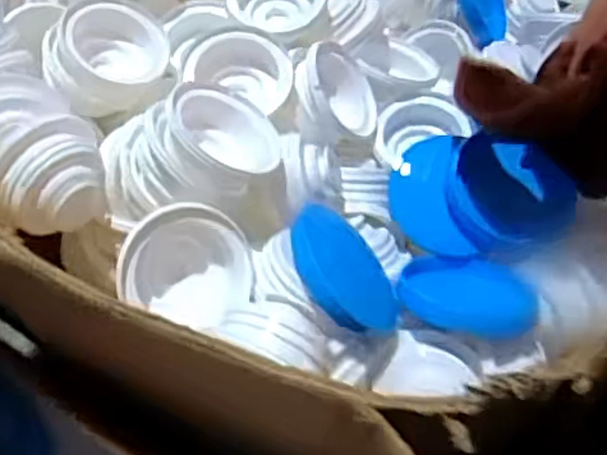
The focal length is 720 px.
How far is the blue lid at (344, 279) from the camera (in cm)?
42.4
